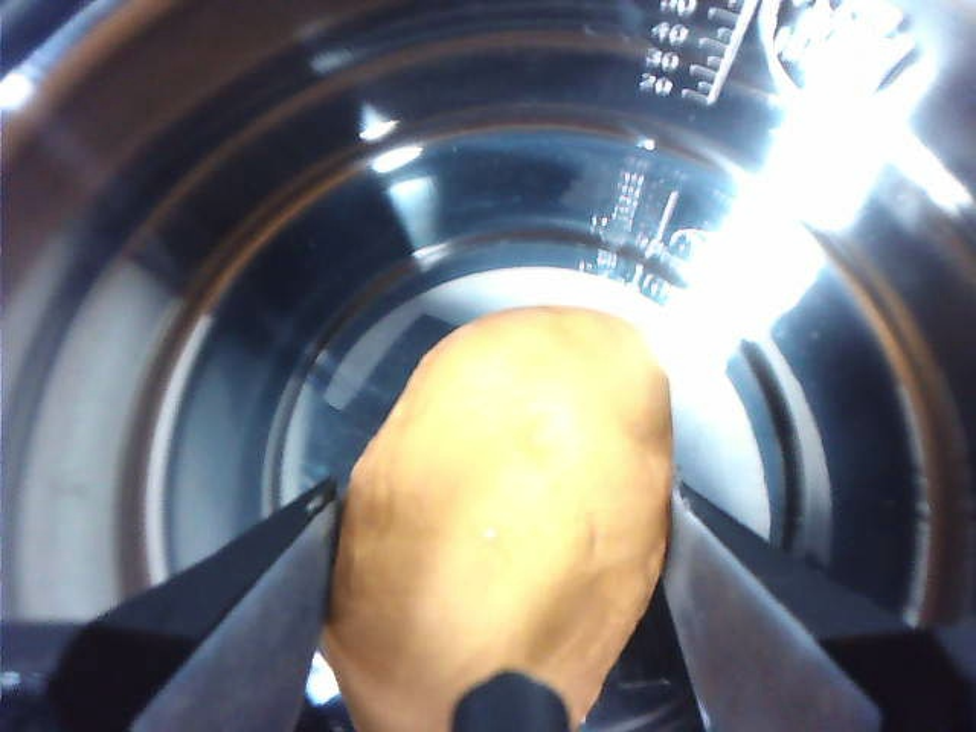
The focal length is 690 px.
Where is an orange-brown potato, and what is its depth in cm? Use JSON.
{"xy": [504, 459], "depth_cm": 10.8}
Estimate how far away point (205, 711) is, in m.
0.084
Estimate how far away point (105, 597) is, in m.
0.132
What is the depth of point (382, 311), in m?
0.186
